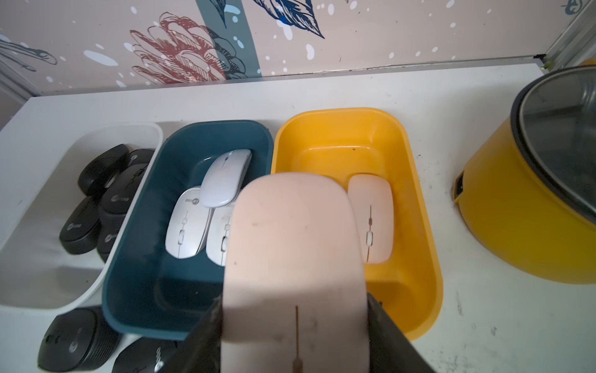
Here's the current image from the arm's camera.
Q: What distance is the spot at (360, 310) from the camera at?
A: The camera is 3.1 inches from the spot at (360, 310).
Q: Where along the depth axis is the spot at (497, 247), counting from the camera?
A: It's roughly 8.8 inches from the lens.
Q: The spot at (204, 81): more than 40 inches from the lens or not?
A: no
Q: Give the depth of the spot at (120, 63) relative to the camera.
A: About 19.2 inches.
